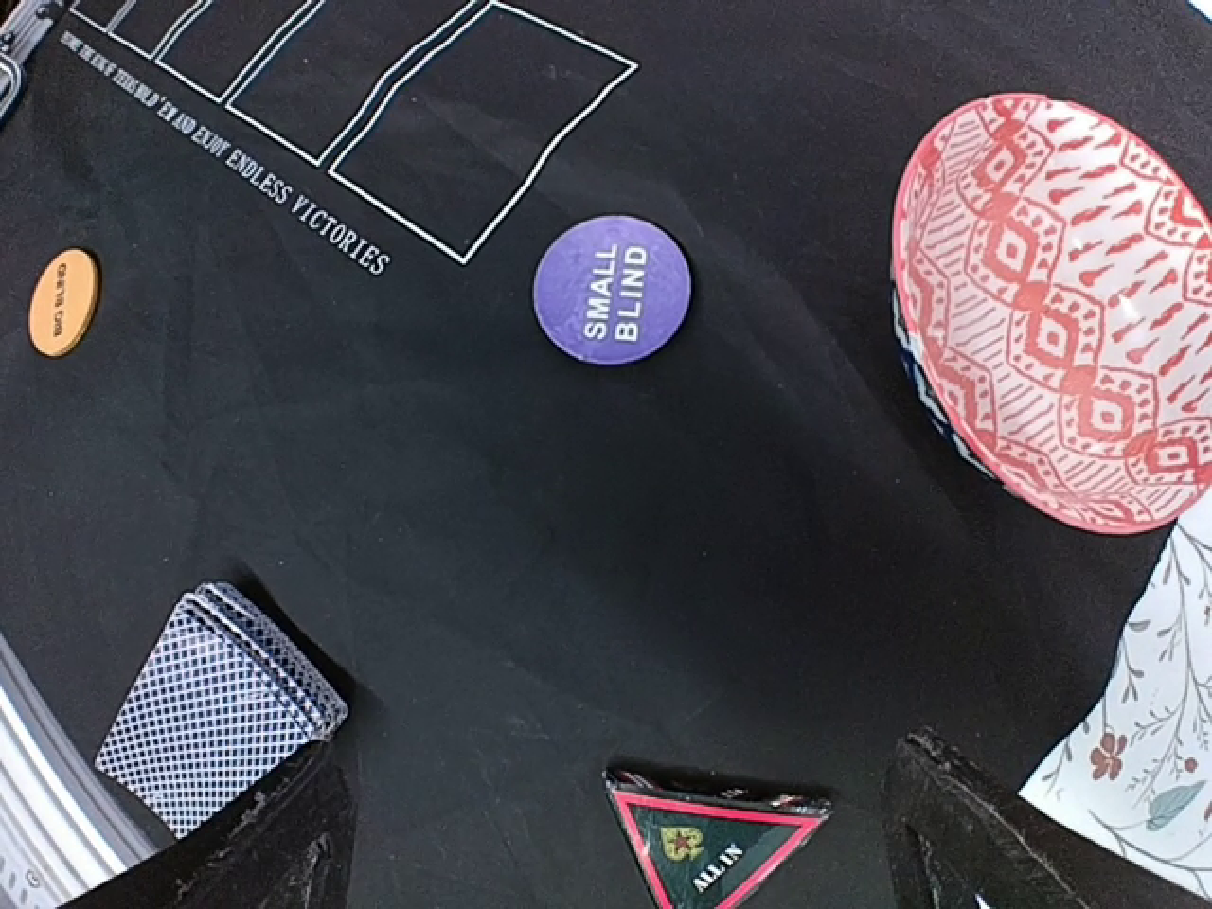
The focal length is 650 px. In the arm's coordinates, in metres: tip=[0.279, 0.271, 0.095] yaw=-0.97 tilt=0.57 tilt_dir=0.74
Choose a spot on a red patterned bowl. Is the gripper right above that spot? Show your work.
Red patterned bowl: at (1053, 245)
Where the gripper would land: (643, 670)
Error right in the picture ≈ 0.136 m
Error up in the picture ≈ 0.122 m
Picture right, in the arm's axes = (cos(yaw), sin(yaw)) = (cos(-0.97), sin(-0.97)) = (0.565, -0.825)
Picture up, in the arm's axes = (-sin(yaw), cos(yaw)) = (0.825, 0.565)
Move = error right * picture right + error up * picture up = 0.136 * (0.565, -0.825) + 0.122 * (0.825, 0.565) = (0.177, -0.043) m
Target = tip + move = (0.279, 0.271) + (0.177, -0.043) = (0.456, 0.228) m
Length of the move = sqrt(0.177^2 + (-0.043)^2) = 0.182 m
Lined up (within 0.02 m)? 0.182 >= 0.02, so no
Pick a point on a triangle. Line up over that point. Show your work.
Triangle: at (705, 851)
Where the gripper would land: (643, 670)
Error right in the picture ≈ 0.018 m
Error up in the picture ≈ -0.055 m
Picture right, in the arm's axes = (cos(yaw), sin(yaw)) = (cos(-0.97), sin(-0.97)) = (0.565, -0.825)
Picture up, in the arm's axes = (-sin(yaw), cos(yaw)) = (0.825, 0.565)
Move = error right * picture right + error up * picture up = 0.018 * (0.565, -0.825) + (-0.055) * (0.825, 0.565) = (-0.035, -0.046) m
Target = tip + move = (0.279, 0.271) + (-0.035, -0.046) = (0.244, 0.225) m
Length of the move = sqrt((-0.035)^2 + (-0.046)^2) = 0.058 m
Lined up already (within 0.02 m)? 0.058 >= 0.02, so no
